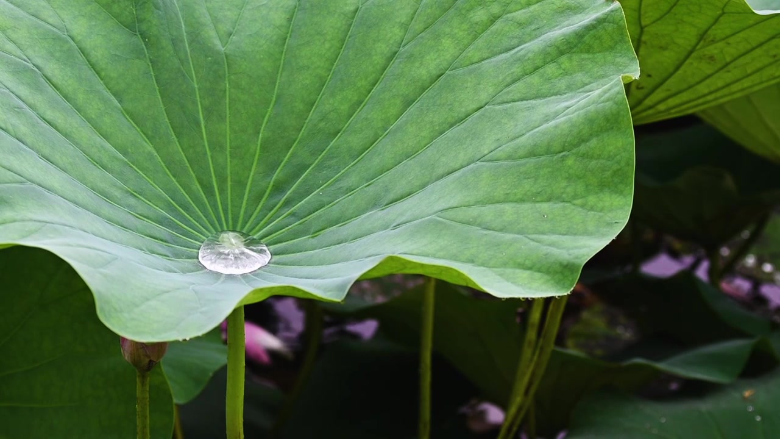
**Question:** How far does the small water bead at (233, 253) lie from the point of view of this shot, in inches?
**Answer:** The camera is 33 in from the small water bead at (233, 253).

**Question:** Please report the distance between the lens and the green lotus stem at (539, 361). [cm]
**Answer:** Around 102 cm.

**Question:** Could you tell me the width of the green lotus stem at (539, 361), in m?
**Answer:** 0.01 m wide.

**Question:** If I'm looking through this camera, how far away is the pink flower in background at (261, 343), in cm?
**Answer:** Roughly 138 cm from the viewpoint.

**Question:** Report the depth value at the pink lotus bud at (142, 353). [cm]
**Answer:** Maybe 78 cm.

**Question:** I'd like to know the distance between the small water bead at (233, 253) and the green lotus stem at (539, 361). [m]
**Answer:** approx 0.32 m

